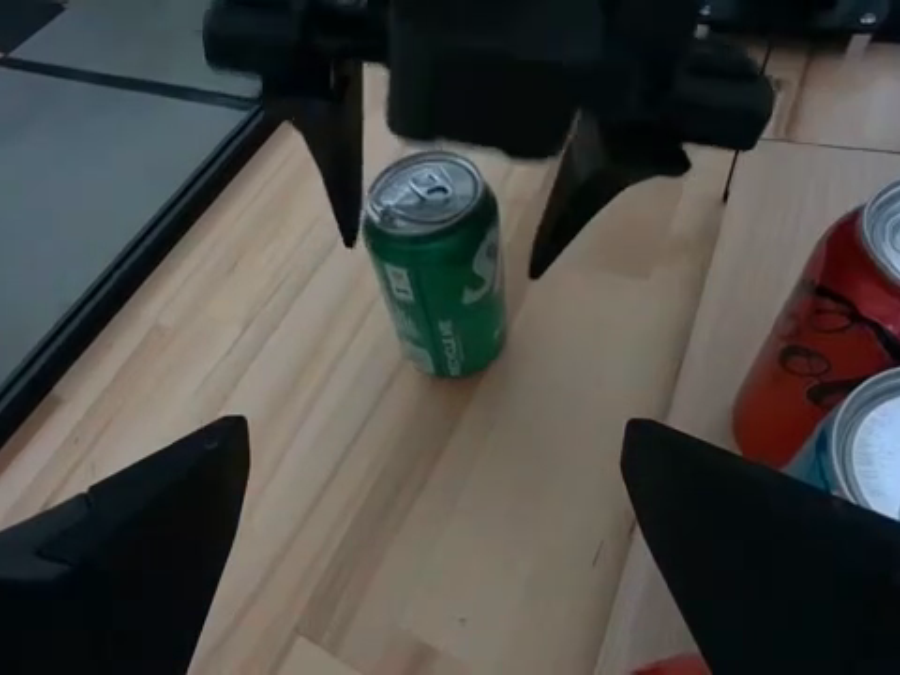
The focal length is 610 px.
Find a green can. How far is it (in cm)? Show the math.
Position in the image: (435, 261)
Edges: (374, 269), (501, 259)
Size in pixels = sqrt((501 - 374)^2 + (269 - 259)^2) = 127 px
Actual size: about 6.2 cm
Distance = focal length * actual size / size in pixels = 610 * 6.2 / 127 = 29.8 cm
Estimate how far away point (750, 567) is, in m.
0.076
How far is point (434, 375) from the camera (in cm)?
36.0
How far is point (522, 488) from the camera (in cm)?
31.7
